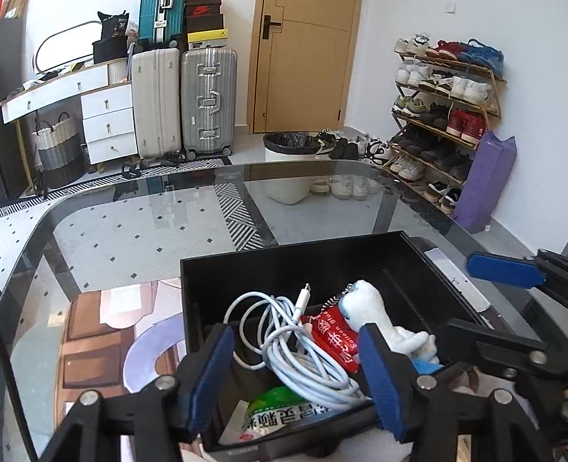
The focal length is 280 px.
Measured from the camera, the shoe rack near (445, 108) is 129.3 cm away.
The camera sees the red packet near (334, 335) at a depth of 17.9 cm.
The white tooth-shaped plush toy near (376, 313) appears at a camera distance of 17.2 cm.
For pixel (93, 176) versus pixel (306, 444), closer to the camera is pixel (306, 444).
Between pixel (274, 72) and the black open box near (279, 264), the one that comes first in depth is the black open box near (279, 264).
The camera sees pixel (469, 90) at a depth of 99.6 cm.
